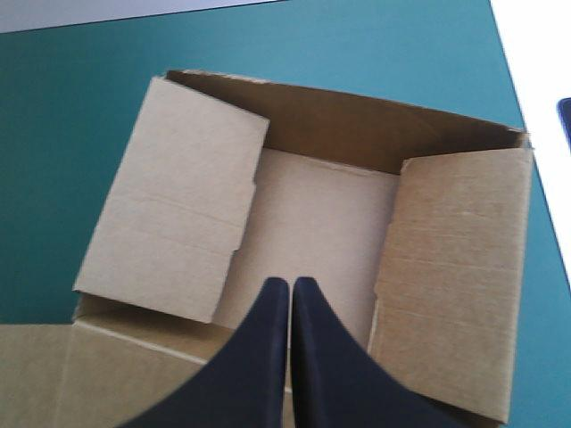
Prompt: Estimate the distance between the camera and the tray floor near (311, 222). (Unit: metres) No need to be exact.
Response: I'd say 0.41 metres.

Prompt: Range to the surface at (524, 84) (metres)? No need to be exact.
Response: It's roughly 0.44 metres from the lens.

Prompt: Could you work out the distance between the surface at (278, 257) and the tray floor near (311, 222) (metres)? No need to be exact.
Response: Close to 0.05 metres.

Prompt: Can you tell me whether the surface at (303, 216) or the surface at (373, 379) is closer to the camera?
Response: The surface at (373, 379) is closest.

